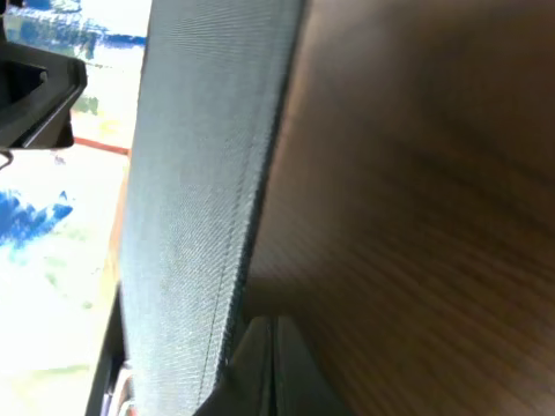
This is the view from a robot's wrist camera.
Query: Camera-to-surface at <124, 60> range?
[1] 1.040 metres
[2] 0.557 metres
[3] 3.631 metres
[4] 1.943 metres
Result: 1
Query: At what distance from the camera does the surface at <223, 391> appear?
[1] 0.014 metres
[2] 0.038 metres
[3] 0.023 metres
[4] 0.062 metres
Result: 4
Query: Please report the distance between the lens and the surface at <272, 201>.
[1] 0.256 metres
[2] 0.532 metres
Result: 1
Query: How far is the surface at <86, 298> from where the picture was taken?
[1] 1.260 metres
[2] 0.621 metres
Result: 1
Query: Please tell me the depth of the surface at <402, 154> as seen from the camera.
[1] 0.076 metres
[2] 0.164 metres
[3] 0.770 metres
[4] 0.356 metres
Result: 2
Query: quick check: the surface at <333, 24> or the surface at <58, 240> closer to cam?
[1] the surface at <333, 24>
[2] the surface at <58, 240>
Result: 1
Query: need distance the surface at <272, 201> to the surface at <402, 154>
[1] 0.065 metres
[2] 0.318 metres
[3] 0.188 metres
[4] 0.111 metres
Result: 4
